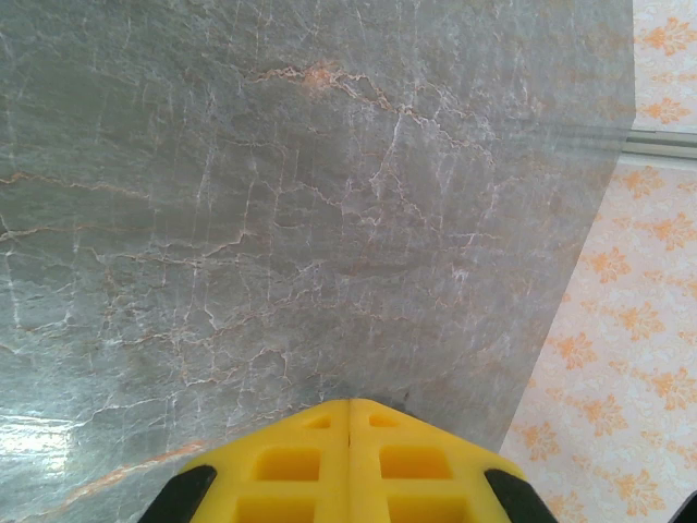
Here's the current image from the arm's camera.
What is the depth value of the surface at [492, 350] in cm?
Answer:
44.8 centimetres
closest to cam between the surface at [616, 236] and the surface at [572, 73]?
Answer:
the surface at [572, 73]
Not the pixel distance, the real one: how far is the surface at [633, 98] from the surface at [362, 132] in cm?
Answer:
57.5 centimetres
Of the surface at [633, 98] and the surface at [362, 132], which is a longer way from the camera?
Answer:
the surface at [633, 98]
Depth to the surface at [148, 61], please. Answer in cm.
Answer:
13.0 centimetres
